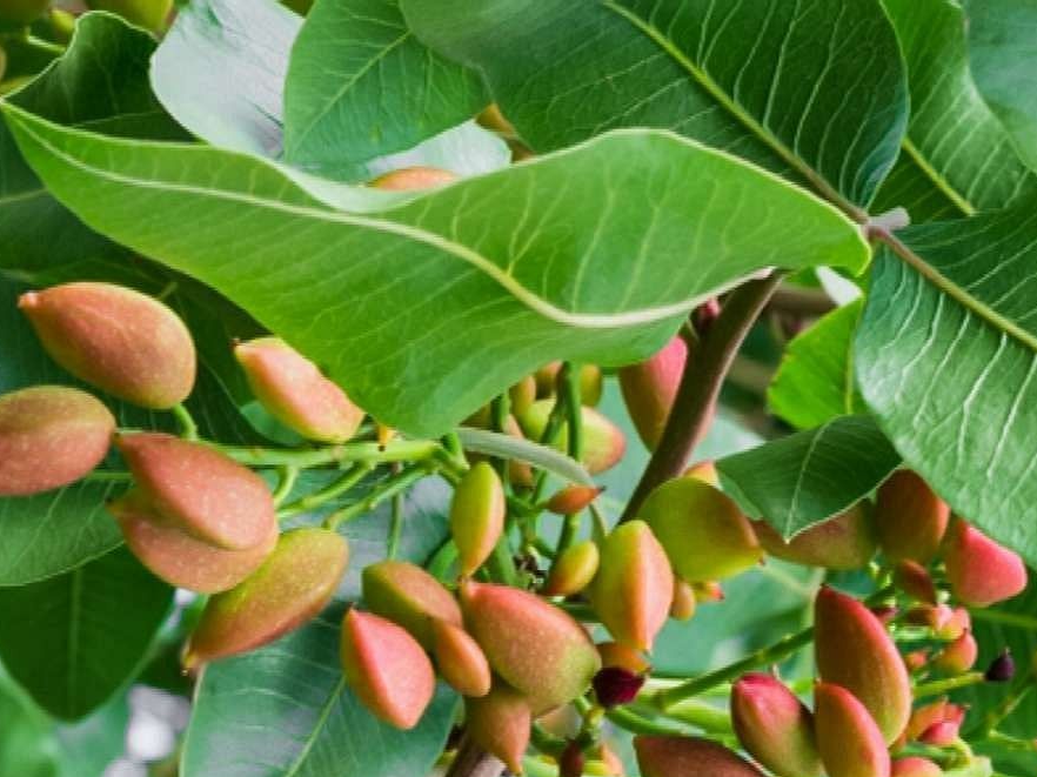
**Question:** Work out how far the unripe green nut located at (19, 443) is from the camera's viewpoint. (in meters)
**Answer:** 0.312 meters

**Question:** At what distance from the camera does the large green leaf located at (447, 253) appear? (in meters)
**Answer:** 0.291 meters

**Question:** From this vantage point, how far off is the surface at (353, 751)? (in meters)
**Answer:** 0.353 meters

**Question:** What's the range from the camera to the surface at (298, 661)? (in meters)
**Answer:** 0.357 meters

